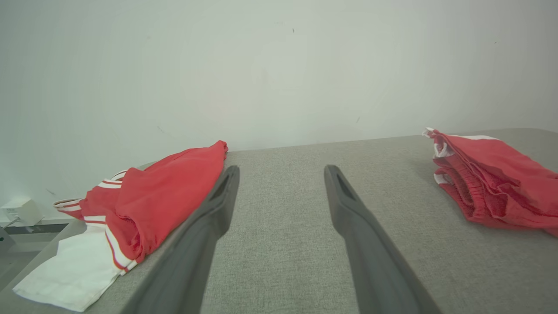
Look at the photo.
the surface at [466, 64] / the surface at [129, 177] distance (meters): 0.878
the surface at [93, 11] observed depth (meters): 0.481
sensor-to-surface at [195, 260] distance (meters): 0.062
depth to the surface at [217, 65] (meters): 0.554
